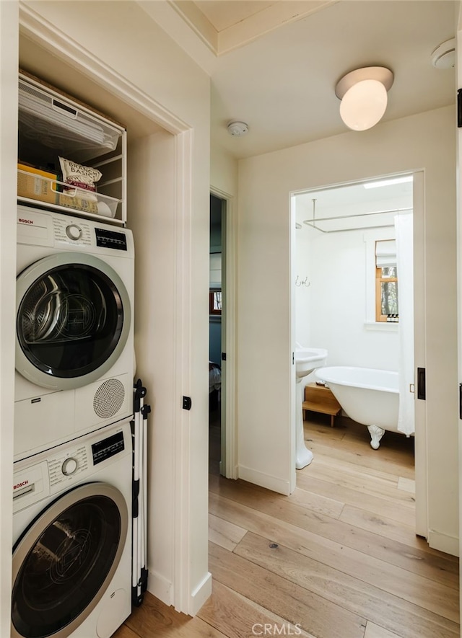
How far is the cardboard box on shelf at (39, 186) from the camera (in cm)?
100.2
